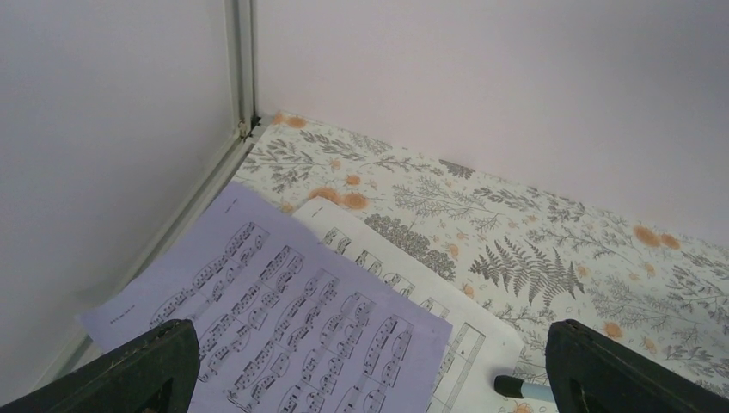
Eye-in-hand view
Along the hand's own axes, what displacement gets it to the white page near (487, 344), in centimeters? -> Right 12.6 centimeters; down 23.3 centimeters; forward 22.9 centimeters
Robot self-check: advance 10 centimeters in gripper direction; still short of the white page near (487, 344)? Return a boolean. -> True
